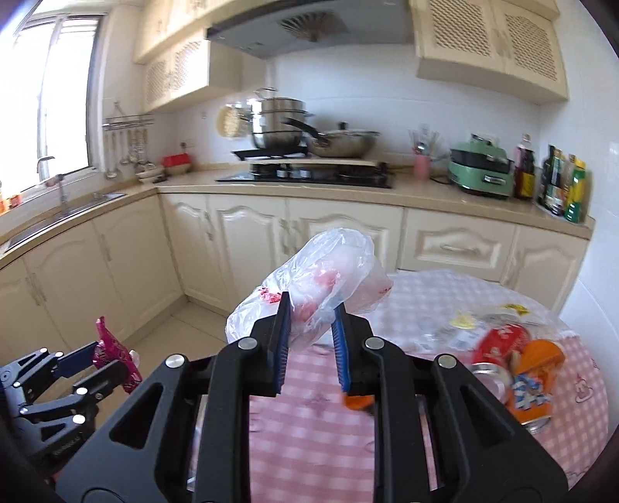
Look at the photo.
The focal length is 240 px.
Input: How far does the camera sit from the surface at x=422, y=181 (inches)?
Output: 35.7 inches.
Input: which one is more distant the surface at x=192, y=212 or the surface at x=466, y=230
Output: The surface at x=192, y=212.
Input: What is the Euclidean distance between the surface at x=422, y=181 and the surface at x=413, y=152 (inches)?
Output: 7.8 inches.
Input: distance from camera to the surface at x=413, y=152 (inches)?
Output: 39.7 inches.
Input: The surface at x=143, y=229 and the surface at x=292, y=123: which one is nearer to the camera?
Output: The surface at x=292, y=123.
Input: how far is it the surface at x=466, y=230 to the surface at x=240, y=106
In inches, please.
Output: 57.9 inches.
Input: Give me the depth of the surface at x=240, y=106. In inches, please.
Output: 53.8 inches.
